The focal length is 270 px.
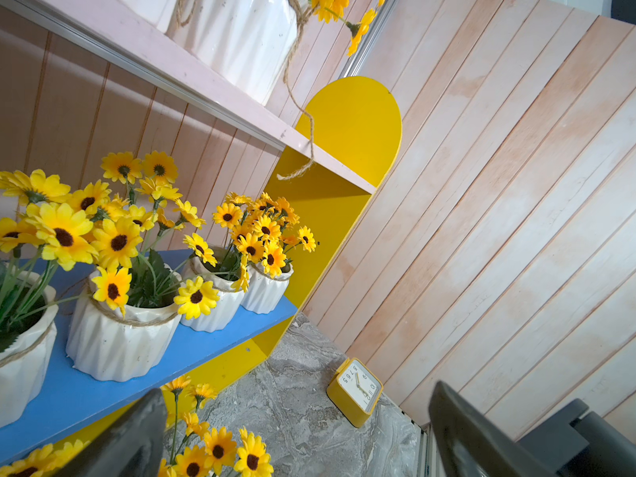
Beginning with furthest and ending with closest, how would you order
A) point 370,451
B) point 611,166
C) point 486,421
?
point 611,166 → point 370,451 → point 486,421

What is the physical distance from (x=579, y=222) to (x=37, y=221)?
873mm

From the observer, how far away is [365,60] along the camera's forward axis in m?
0.803

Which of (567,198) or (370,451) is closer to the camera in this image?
(370,451)

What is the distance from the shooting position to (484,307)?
0.701m

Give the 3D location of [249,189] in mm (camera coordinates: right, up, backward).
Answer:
(-205, 134, -773)

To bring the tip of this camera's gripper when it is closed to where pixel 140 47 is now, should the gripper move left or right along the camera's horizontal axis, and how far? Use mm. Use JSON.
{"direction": "left", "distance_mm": 63}

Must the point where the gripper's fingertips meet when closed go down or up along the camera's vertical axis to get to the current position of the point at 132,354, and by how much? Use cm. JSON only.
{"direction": "down", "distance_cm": 4.6}

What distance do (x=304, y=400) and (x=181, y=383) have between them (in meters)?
0.302

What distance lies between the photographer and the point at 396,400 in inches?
30.93

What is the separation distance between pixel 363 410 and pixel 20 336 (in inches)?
22.32

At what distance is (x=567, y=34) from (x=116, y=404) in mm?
996

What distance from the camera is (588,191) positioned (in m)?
0.623

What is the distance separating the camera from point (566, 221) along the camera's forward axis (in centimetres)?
63.8

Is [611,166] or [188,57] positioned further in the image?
[611,166]

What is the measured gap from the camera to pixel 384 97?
448mm

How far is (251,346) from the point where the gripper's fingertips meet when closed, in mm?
505

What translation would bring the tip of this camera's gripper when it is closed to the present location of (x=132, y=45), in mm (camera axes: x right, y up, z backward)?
(-65, 123, -6)

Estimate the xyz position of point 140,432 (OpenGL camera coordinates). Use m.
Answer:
(-0.049, -0.050, -0.068)

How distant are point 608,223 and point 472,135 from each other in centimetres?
32.2

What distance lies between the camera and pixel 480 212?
701 mm

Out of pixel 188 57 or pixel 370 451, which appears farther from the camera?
pixel 370 451

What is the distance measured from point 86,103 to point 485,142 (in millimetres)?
816

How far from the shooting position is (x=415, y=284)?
2.509 feet

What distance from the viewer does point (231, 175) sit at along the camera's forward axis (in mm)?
686

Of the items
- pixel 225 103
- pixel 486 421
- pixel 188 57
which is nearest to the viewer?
pixel 486 421

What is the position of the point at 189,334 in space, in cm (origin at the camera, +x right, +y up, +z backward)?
(-16.5, -11.4, -32.6)
